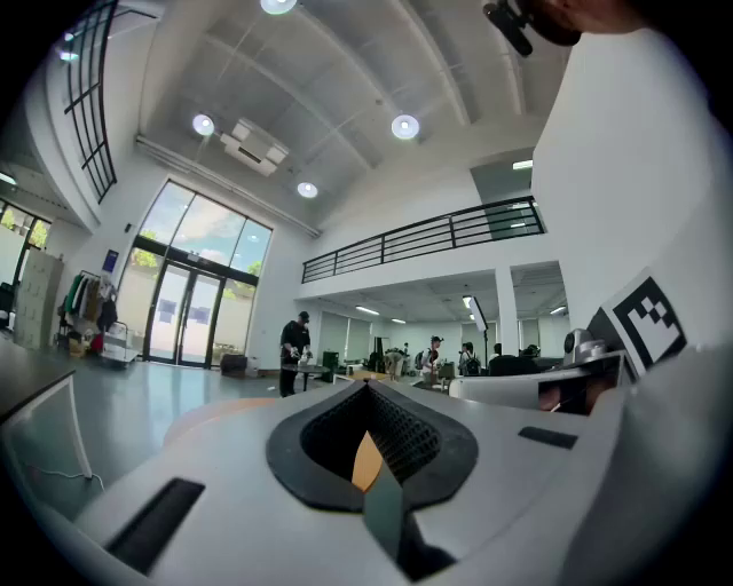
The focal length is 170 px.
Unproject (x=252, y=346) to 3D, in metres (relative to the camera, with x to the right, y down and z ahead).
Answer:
(-2.744, 1.185, 3.740)

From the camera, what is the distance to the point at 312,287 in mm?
4340

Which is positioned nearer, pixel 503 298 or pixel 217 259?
pixel 503 298

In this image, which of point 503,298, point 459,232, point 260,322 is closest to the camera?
point 503,298

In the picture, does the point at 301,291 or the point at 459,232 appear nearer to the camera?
the point at 459,232

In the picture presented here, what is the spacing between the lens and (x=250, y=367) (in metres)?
3.468

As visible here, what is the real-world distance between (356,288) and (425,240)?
1.591 metres

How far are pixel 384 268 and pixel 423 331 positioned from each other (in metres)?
3.620

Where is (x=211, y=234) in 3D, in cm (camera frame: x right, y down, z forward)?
(-367.1, -154.2, 320.7)

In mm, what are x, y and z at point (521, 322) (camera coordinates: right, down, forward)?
(5068, 780, 4422)

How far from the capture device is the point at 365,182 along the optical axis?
4.092m

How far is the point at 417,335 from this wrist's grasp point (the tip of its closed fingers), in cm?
629.6

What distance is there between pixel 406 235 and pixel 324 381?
456.3 cm

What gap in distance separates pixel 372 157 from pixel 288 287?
13.614 feet

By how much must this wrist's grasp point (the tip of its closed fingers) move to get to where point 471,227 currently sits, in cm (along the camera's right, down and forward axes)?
(171.5, -120.1, 230.8)

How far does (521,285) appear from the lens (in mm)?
2441

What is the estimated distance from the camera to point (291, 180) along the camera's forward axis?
406.8cm

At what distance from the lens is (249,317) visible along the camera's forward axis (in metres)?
3.953

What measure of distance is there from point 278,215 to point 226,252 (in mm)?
1711

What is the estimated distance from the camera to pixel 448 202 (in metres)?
2.774

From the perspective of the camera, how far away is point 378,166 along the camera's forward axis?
154.24 inches

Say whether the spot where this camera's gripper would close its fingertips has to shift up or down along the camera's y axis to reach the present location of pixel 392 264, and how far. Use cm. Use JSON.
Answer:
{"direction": "up", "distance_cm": 64.7}

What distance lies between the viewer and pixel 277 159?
2946 millimetres

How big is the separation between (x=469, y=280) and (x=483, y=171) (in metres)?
2.266

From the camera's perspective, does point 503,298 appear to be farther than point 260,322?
No

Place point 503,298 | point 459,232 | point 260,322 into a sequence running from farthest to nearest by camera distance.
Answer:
point 260,322, point 459,232, point 503,298

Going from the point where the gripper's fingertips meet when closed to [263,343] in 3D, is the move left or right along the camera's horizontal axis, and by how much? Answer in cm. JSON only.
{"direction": "left", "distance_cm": 255.9}
